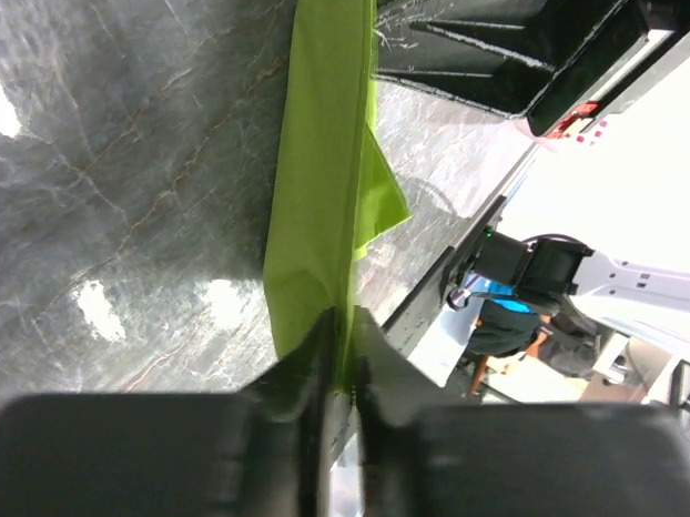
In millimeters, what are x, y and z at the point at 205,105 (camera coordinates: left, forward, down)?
(41, 127, -44)

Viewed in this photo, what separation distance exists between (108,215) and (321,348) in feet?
0.22

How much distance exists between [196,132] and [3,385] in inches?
3.29

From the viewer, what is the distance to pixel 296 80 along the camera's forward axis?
145 mm

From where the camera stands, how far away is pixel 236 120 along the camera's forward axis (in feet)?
0.46

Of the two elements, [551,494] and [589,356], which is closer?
[551,494]

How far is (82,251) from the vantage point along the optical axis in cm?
11.3

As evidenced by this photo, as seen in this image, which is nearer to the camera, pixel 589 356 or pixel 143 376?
pixel 143 376

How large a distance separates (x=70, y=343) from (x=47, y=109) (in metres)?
0.06

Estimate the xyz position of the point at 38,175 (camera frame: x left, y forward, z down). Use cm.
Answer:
(6.8, 9.6, -1.8)

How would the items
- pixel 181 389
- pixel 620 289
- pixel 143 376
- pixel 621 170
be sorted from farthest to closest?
pixel 621 170
pixel 620 289
pixel 181 389
pixel 143 376

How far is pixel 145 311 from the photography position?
141 millimetres

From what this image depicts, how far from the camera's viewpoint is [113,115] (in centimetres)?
10.5

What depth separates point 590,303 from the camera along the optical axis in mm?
463

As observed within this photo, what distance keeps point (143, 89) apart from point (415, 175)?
212mm

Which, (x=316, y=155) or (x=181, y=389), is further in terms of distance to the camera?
(x=181, y=389)

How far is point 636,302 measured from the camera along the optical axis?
1.381 ft

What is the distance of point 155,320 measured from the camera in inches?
5.76

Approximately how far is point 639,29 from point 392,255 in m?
0.22

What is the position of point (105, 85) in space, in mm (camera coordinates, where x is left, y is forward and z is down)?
(55, 100, -40)

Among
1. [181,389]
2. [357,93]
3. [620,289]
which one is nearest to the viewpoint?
[357,93]

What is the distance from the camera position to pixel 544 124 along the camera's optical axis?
15.4 centimetres
